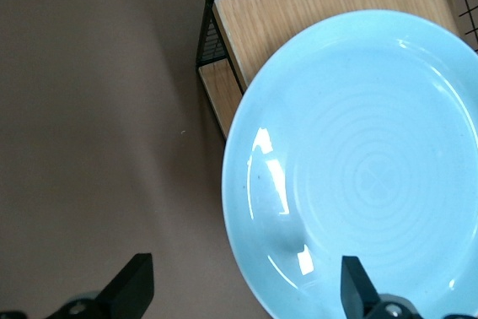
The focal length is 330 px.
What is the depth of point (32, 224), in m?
0.285
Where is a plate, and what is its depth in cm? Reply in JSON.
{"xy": [375, 174], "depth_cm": 18.3}
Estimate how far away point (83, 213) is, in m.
0.297
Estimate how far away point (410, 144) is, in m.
0.188
